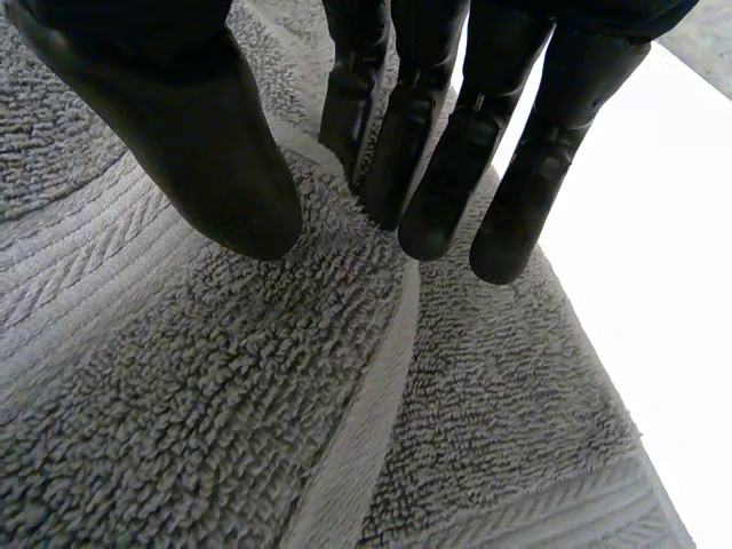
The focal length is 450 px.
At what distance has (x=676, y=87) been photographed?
42.3 cm

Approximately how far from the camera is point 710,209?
0.32 m

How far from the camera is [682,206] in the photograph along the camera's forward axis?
31.4 cm

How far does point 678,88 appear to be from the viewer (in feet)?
1.40
